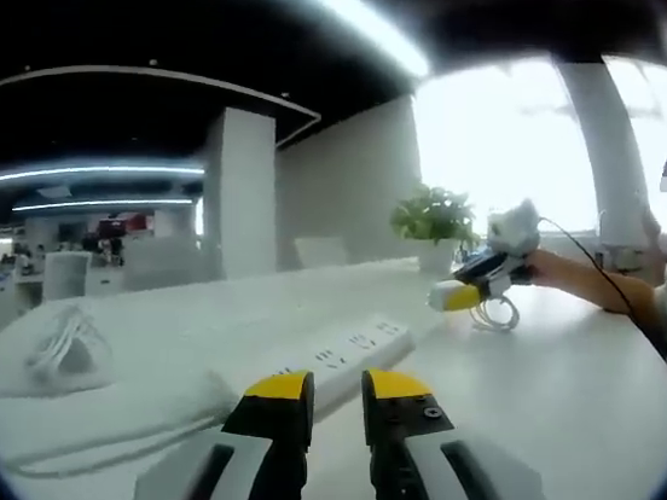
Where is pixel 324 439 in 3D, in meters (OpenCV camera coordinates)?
(-0.006, 0.120, 0.130)

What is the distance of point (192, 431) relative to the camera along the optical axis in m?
0.120

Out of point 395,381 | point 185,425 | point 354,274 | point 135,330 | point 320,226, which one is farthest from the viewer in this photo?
point 320,226

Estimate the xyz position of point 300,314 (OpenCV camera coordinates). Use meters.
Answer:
(-0.054, 0.106, 0.408)

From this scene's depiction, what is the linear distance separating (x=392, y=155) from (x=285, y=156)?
5.738ft

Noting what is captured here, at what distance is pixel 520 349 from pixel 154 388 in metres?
0.366

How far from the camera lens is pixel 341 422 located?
5.83 inches

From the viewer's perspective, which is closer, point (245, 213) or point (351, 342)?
point (351, 342)

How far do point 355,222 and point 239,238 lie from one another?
128.1 centimetres

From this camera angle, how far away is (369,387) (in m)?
0.098

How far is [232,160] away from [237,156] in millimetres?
76

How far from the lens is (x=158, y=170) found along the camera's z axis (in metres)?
3.180

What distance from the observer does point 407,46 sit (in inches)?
70.66

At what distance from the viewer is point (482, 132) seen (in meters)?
1.895

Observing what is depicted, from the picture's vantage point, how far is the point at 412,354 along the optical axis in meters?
0.248

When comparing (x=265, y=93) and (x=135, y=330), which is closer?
(x=135, y=330)

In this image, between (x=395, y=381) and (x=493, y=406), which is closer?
(x=395, y=381)

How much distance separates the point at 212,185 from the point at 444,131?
8.239ft

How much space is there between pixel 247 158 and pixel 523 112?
288.0 centimetres

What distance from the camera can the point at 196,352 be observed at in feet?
0.805

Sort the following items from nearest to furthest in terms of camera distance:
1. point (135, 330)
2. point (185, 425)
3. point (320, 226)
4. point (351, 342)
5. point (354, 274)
1. point (185, 425)
2. point (351, 342)
3. point (135, 330)
4. point (354, 274)
5. point (320, 226)

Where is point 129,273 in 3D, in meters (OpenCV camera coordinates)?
(-0.849, 0.097, 0.816)

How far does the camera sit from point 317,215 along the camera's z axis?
3215mm
